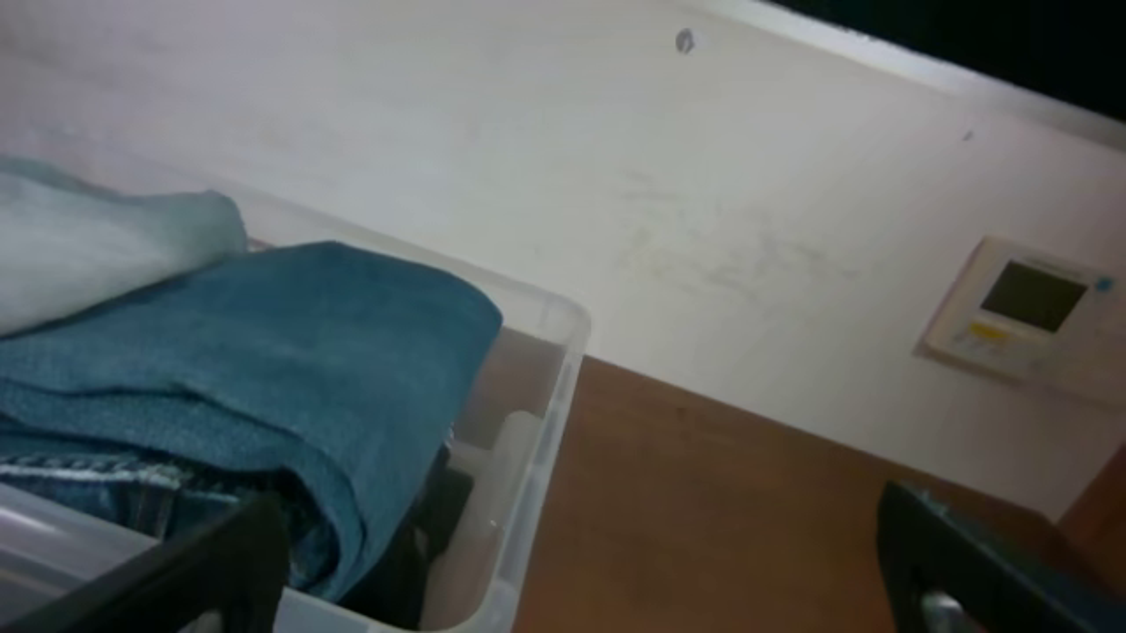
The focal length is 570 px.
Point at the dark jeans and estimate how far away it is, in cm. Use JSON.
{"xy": [301, 387], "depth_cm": 20.2}
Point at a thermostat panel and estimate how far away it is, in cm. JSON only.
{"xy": [1024, 305], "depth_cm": 57.2}
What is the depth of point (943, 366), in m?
0.607
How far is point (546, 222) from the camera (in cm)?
60.8
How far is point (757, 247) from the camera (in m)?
0.588
